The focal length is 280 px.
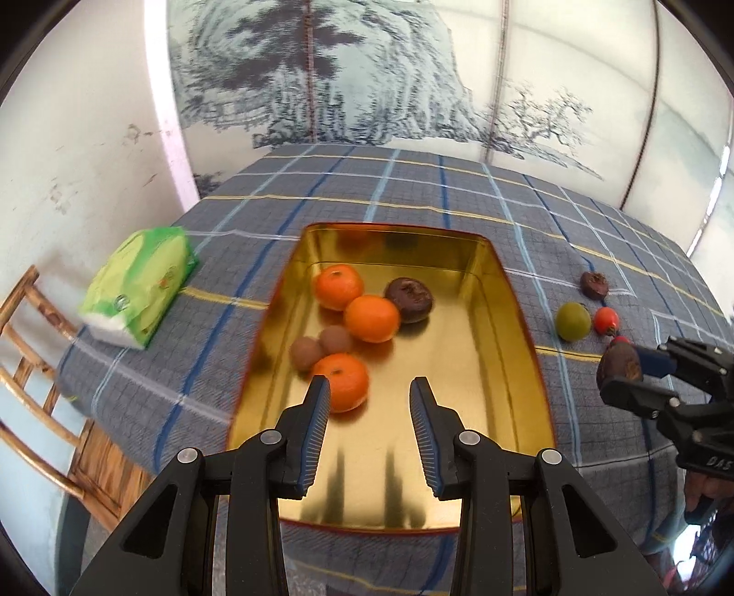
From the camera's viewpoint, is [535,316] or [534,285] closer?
[535,316]

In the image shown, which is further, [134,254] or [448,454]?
[134,254]

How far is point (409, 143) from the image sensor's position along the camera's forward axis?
67.9cm

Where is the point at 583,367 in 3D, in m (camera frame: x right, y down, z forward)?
(0.203, 0.054, 0.206)

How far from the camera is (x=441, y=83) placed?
53.3cm

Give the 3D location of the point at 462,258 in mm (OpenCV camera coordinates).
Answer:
(95, -52, 270)

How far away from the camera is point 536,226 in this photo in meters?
0.373

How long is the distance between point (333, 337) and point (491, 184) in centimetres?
46.9

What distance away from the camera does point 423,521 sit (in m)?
0.135

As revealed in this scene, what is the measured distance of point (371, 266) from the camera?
0.941ft

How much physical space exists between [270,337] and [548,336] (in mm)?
245

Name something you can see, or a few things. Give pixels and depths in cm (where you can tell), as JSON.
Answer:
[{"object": "dark fruit", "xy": [408, 300], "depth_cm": 22.5}, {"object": "wooden chair", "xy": [28, 367]}, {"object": "gold-lined toffee tin", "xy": [507, 284], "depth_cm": 20.7}, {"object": "green tissue pack", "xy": [142, 284], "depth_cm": 20.3}]

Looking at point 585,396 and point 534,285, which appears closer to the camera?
point 585,396

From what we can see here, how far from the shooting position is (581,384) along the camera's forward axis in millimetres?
195

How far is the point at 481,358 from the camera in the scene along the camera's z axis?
21.6 cm

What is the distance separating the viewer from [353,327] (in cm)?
20.8

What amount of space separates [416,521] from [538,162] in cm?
86.5

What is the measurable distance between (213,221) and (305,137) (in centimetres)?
50.4
